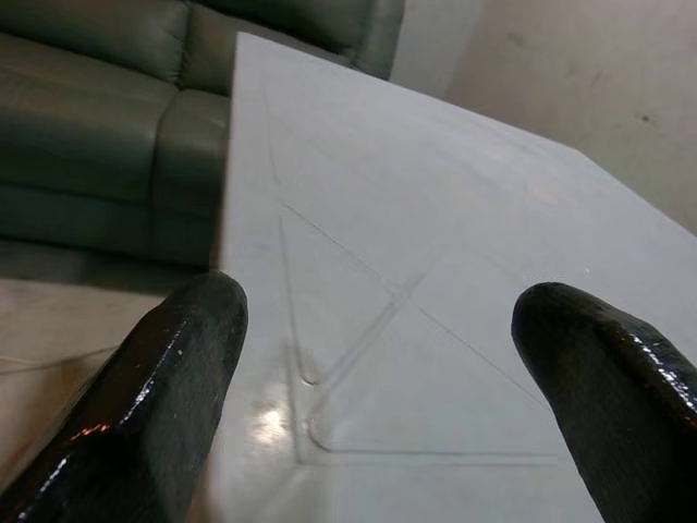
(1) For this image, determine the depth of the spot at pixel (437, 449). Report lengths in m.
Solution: 0.18m
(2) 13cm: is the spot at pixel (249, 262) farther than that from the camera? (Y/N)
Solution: Y
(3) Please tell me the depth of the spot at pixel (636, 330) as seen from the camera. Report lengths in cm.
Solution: 7cm
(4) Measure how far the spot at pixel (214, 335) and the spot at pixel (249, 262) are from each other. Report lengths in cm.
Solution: 15cm
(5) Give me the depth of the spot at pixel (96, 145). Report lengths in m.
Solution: 0.89m
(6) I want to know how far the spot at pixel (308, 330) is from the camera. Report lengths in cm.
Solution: 20cm
